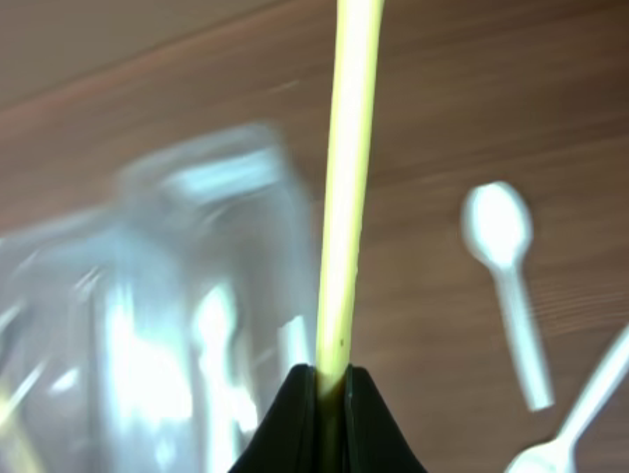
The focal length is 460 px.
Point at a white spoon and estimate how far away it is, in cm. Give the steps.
Location: (495, 213)
Edge pixels: (483, 187), (551, 391)
Apparent size = sqrt((551 - 483)**2 + (391 - 187)**2) = 215 px
Physical size ~ 16.1 cm
Distance from the camera = focal length * physical size / apparent size = 460 * 16.1 / 215 = 34.4 cm
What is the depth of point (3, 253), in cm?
49.5
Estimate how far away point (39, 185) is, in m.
0.509
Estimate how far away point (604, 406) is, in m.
0.313
